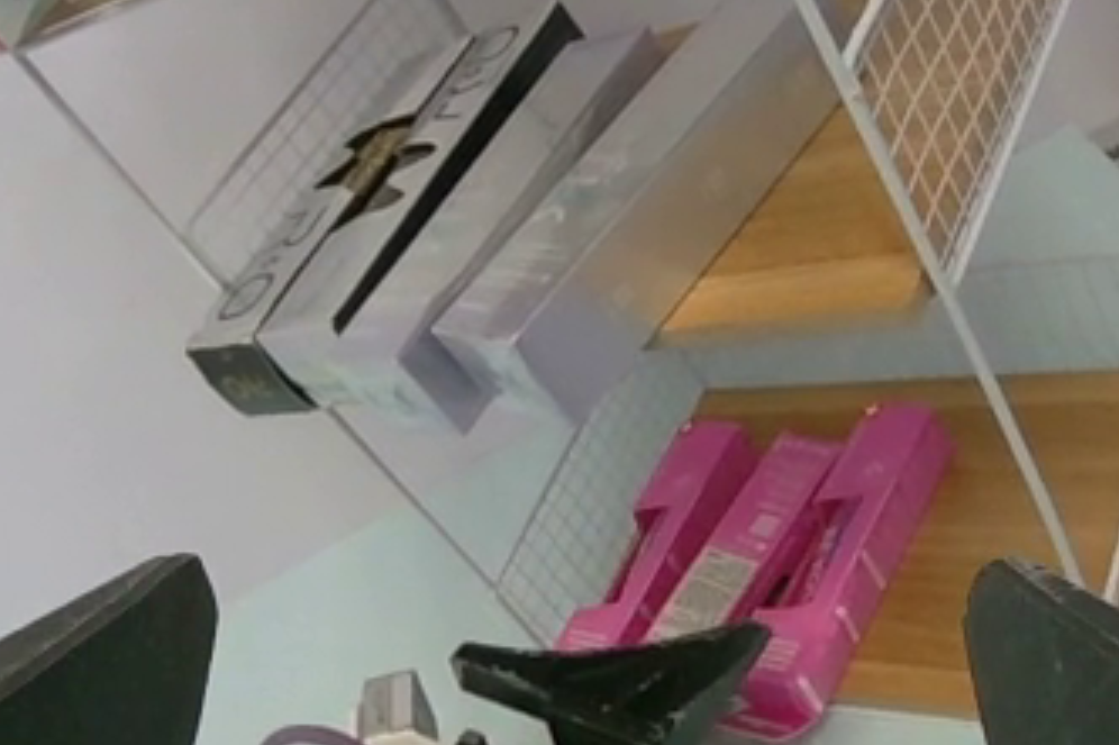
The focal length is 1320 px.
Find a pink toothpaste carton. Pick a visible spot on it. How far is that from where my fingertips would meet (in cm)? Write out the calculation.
Where the fingertips would meet: at (583, 586), depth ≈ 14.9 cm
Pink toothpaste carton: at (770, 527), depth ≈ 61.8 cm
Ahead = object depth - fingertip depth = 61.8 - 14.9 = 46.9 cm
Right of the fingertips ≈ 8.3 cm
Down from the fingertips ≈ 2.6 cm
Distance = √(ahead² + right² + down²) = √(46.9² + 8.3² + 2.6²) = 47.7 cm
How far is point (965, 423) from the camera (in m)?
0.642
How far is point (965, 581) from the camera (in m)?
0.580
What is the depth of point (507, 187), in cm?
45.2
